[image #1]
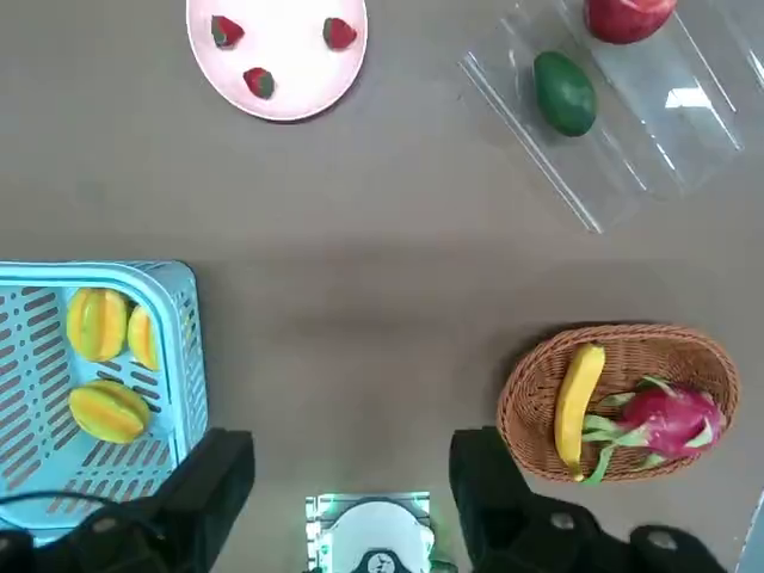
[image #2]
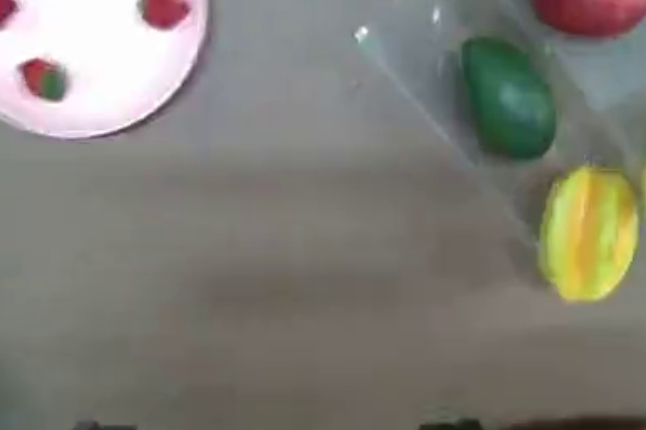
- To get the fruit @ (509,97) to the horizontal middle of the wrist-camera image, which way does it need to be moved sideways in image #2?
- Left.
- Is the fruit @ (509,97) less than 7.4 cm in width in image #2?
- Yes.
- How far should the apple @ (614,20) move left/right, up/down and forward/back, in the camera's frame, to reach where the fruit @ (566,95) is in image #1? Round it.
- Left: 1 cm, down: 3 cm and forward: 8 cm.
